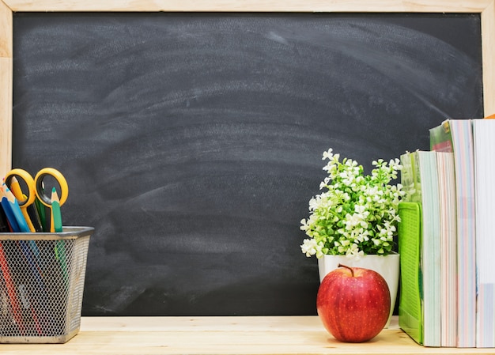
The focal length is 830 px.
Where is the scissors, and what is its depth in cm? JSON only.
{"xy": [37, 196], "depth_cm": 94.1}
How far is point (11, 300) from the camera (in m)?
0.90
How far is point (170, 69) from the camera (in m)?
1.08
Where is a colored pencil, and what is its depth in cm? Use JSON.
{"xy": [58, 229], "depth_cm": 92.4}
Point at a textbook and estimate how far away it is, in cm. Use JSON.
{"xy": [464, 219], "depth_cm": 87.4}
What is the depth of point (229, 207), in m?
1.07
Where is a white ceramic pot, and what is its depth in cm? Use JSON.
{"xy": [368, 262], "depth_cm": 96.3}
